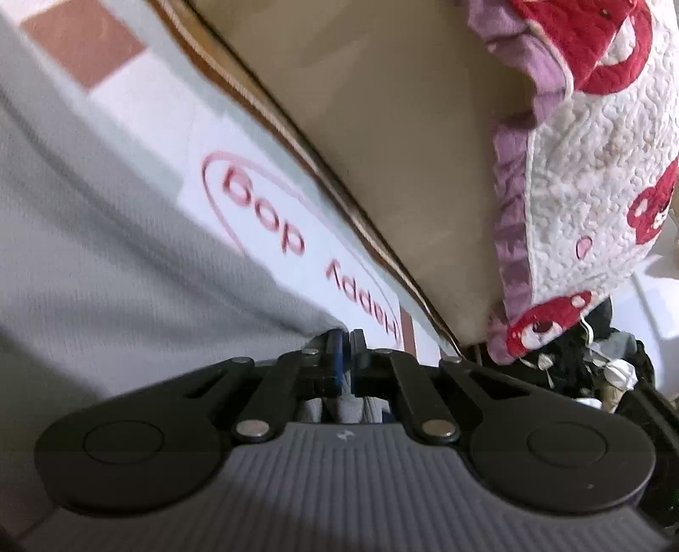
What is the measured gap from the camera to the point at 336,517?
0.038 m

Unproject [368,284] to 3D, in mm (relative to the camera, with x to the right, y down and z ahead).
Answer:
(27, 21, 315)

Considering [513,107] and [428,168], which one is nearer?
[513,107]

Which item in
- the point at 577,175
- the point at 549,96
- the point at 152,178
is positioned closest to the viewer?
the point at 152,178

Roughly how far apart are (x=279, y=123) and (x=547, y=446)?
0.277m

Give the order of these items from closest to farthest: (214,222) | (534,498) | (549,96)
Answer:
(534,498) → (214,222) → (549,96)

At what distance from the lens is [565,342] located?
644 millimetres

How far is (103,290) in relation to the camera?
0.289 feet

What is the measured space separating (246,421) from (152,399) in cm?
2.5

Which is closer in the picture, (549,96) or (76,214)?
(76,214)

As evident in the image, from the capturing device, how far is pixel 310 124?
28.4 cm

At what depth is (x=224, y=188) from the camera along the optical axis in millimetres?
167

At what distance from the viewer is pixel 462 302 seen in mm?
542

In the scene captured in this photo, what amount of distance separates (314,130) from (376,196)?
0.109 metres

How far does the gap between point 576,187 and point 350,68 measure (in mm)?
315

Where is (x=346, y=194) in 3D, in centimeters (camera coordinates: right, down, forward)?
(0.4, -7.5, 33.9)

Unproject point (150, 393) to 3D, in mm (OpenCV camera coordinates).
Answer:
(-48, 33, 65)

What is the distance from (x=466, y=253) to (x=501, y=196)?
0.118m

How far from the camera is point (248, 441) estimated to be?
0.057 meters

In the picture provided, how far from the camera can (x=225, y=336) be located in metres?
0.132

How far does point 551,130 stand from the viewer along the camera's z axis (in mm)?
265

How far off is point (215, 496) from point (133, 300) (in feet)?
0.271

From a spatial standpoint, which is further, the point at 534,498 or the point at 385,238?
the point at 385,238
